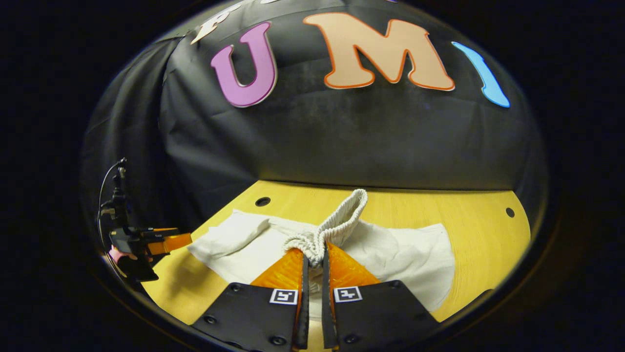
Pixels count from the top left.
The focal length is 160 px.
What distance separates point (222, 249) from the camera?
=> 12.5 in
How far off is point (229, 239) from whoever took this picture?
=> 13.9 in
Which one's nearer, point (433, 155) or point (281, 129)?
=> point (433, 155)
camera to point (368, 203) distance pls
=> 17.7 in
Camera-to-point (378, 190) range?
=> 19.6 in
Range to point (351, 183)?
=> 20.9 in
How far do you reckon point (351, 183) is from point (222, 249)?
=> 18.3 in
